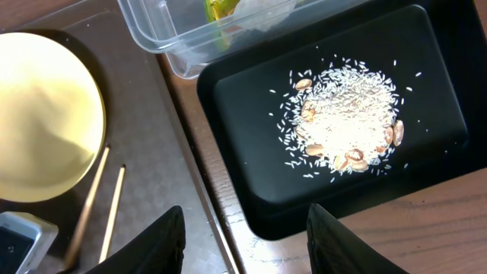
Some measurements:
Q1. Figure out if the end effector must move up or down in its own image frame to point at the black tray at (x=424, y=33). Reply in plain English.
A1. Up, in its own frame.

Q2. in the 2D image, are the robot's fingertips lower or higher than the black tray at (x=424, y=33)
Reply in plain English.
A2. In the 2D image, the robot's fingertips appear lower than the black tray at (x=424, y=33).

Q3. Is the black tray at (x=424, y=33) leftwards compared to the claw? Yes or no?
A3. No.

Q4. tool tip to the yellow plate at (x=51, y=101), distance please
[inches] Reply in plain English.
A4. About 11.8 in straight-line.

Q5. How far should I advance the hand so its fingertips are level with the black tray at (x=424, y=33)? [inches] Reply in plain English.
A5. Approximately 8.6 in.

